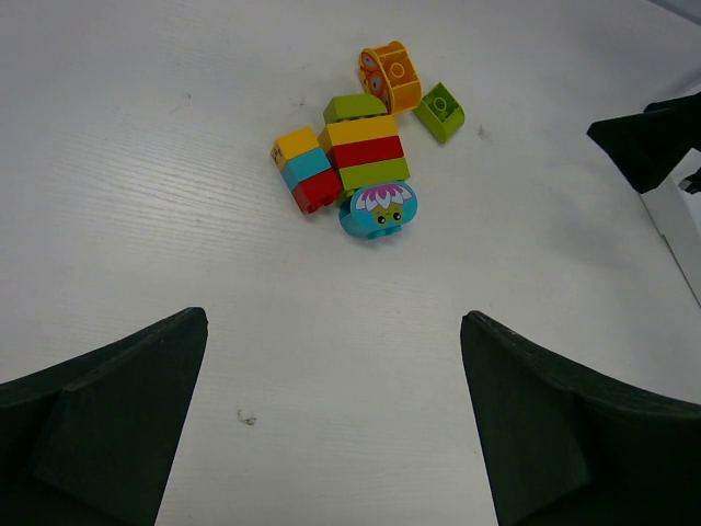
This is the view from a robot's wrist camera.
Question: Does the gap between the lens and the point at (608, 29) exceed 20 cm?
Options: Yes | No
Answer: Yes

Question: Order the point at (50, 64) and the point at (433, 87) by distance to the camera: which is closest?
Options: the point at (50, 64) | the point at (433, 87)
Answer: the point at (50, 64)

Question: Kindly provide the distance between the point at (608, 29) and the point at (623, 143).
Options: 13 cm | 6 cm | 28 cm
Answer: 28 cm

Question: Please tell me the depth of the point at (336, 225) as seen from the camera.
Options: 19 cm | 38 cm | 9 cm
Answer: 38 cm

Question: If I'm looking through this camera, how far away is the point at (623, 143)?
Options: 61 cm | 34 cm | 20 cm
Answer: 34 cm

